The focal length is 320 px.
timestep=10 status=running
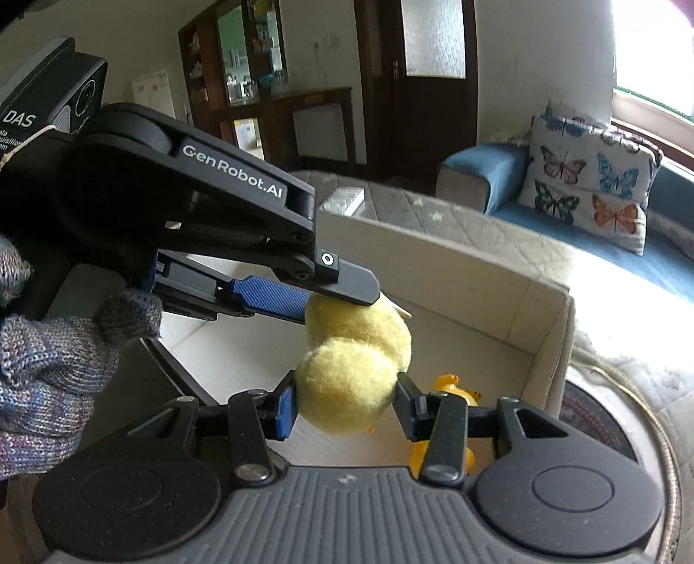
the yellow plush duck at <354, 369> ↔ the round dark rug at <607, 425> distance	8.5 inches
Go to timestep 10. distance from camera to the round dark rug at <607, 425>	6.7 inches
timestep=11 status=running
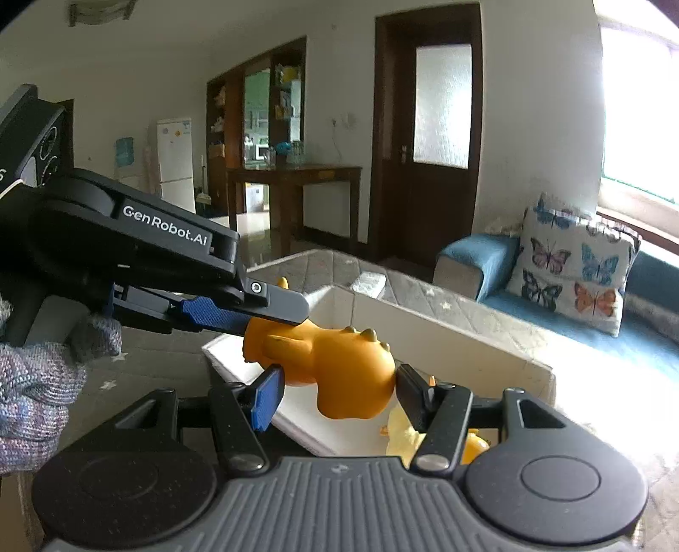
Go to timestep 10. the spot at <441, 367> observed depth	9.0 inches
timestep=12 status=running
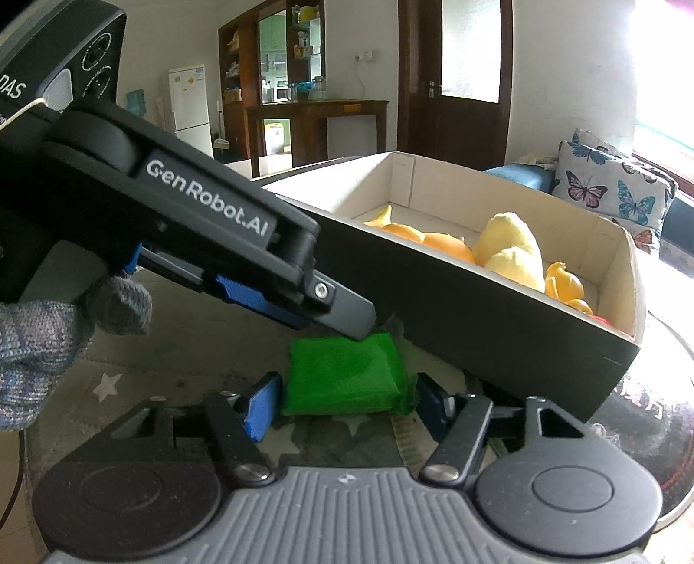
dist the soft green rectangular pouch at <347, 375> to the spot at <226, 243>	3.2 inches
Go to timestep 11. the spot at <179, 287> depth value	4.8 inches
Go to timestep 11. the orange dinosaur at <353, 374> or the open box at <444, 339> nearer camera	the orange dinosaur
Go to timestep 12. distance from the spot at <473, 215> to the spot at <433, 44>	96.2 inches
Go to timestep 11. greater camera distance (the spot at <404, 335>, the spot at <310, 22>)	the spot at <310, 22>
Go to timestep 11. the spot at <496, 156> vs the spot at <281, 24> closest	the spot at <496, 156>
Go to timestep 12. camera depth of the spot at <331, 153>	112.2 inches
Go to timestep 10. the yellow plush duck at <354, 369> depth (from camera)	4.6 inches
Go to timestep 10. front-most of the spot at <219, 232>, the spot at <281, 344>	the spot at <219, 232>
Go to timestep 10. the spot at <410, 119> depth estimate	80.9 inches
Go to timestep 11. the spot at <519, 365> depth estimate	10.6 inches
